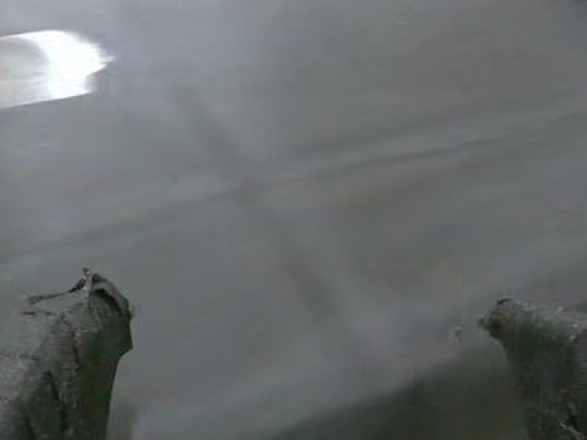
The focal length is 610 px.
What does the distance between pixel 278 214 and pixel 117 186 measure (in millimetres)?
52

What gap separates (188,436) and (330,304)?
5.1 centimetres

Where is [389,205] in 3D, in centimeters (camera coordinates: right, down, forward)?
(3.0, -0.4, 19.0)

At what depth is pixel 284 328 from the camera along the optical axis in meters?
0.151

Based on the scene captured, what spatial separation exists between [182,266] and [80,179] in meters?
0.053

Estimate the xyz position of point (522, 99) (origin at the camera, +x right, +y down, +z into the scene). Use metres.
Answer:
(0.090, -0.047, 0.242)

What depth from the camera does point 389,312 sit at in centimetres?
15.7

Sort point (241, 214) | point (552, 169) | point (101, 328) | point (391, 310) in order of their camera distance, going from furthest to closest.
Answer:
point (552, 169) → point (241, 214) → point (391, 310) → point (101, 328)

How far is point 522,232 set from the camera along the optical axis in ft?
0.601

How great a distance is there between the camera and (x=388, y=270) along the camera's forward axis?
0.553 feet

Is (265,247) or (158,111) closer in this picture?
(265,247)

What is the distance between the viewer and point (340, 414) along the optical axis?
0.137 meters

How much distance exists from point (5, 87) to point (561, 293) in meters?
0.210

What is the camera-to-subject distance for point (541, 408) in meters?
0.090

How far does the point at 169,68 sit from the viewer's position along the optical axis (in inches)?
9.84

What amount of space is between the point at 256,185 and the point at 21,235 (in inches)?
2.84

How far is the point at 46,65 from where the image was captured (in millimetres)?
247

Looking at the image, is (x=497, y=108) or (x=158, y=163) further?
(x=497, y=108)

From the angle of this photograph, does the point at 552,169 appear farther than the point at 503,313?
Yes

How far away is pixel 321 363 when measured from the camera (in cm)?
14.5

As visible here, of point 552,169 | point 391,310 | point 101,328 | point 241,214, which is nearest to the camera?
point 101,328

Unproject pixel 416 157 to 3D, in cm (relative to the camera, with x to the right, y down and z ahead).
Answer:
(4.2, -2.1, 21.0)

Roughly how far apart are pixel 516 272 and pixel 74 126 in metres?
0.156
